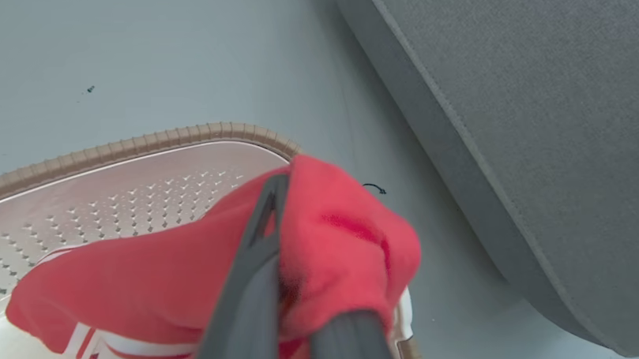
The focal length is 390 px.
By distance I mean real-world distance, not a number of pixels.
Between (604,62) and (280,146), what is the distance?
0.23 m

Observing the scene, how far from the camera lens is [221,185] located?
0.929 feet

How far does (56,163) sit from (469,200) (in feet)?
1.20

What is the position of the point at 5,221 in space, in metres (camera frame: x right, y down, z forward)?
(-0.173, 0.023, 0.203)

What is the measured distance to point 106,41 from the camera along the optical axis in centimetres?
39.4

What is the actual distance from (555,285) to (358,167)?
0.22 meters

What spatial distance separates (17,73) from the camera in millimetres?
346

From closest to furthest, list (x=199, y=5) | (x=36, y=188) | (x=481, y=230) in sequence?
(x=36, y=188), (x=481, y=230), (x=199, y=5)

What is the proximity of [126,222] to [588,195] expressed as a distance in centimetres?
34.8

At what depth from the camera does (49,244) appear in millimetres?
247

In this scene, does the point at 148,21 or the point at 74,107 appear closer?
the point at 74,107

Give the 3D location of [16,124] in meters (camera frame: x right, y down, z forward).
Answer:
(-0.275, -0.050, 0.330)

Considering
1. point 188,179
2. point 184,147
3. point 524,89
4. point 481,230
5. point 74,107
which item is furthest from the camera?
point 481,230

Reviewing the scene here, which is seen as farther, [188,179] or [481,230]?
[481,230]

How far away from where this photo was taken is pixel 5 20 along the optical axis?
1.175 feet

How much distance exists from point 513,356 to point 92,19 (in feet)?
1.94

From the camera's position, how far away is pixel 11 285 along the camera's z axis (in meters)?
0.26

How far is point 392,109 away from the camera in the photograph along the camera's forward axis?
1.702ft

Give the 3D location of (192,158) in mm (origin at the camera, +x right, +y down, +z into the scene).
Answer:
(-82, -14, 246)

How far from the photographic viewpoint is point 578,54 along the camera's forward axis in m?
0.28

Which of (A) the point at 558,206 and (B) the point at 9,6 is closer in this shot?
(A) the point at 558,206

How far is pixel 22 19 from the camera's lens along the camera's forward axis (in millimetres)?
366

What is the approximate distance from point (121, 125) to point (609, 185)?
1.367 ft
